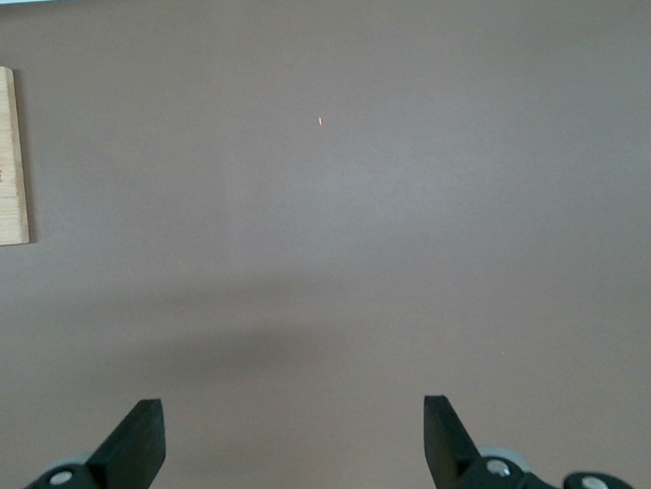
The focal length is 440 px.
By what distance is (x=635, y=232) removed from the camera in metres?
0.619

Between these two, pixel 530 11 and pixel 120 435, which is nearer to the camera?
pixel 120 435

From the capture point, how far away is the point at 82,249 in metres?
0.610

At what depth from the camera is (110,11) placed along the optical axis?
597 mm

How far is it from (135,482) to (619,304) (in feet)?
2.244

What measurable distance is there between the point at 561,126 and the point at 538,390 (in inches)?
14.69

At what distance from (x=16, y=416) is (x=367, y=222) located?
566 millimetres

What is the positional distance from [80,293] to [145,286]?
92mm

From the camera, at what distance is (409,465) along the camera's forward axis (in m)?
0.630

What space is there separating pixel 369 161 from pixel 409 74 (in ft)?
0.430

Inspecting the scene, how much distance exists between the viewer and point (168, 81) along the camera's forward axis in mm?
602

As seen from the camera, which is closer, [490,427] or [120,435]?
[120,435]

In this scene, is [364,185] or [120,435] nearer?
[120,435]

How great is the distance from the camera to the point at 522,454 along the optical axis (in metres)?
0.631

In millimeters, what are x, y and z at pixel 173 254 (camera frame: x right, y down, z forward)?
(-212, 13, 612)

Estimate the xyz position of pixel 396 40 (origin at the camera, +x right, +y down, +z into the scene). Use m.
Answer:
(0.098, -0.280, 0.604)

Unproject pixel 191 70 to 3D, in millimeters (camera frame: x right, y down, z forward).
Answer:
(-184, -239, 602)

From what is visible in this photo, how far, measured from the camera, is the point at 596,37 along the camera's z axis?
1.989ft

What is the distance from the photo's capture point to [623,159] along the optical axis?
0.614 m

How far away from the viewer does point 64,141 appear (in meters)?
0.604

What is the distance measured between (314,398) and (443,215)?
1.030 ft
